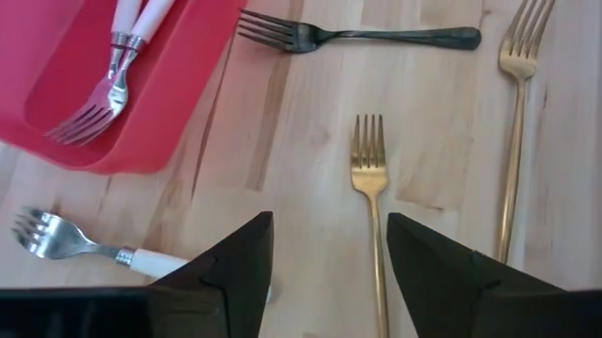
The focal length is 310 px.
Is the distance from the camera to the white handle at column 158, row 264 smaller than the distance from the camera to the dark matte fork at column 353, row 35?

Yes.

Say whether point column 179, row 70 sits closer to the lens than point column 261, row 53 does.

Yes.

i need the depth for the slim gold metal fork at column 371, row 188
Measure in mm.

202 millimetres.

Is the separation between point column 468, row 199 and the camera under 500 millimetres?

Yes.

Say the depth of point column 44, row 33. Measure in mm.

205 millimetres.

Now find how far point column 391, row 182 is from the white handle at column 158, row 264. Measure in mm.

156 millimetres.

